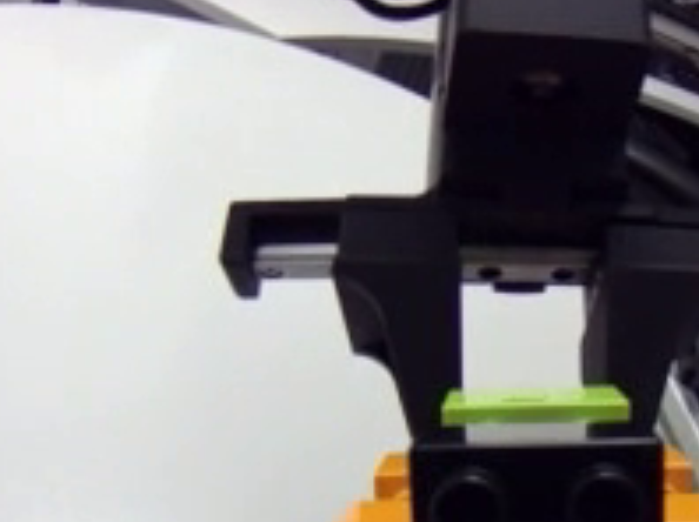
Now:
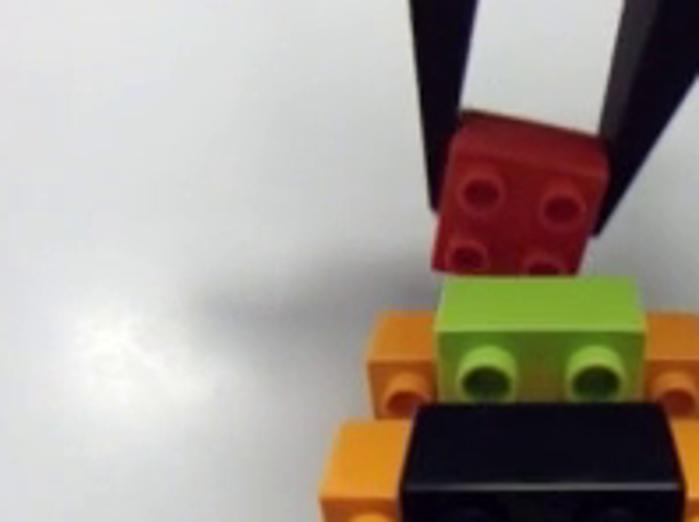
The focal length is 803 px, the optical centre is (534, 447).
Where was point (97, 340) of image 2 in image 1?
out of view
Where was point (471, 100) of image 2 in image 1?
out of view
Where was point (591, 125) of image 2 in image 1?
out of view
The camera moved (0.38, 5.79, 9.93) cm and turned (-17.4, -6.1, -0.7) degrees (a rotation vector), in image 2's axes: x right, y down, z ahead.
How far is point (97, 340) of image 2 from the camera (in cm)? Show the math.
Same point in image 1: out of view, so can't triangulate
Depth by eye ≈ 16.2 cm
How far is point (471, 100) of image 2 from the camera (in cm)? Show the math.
Same point in image 1: out of view, so can't triangulate
Depth by eye ≈ 24.6 cm
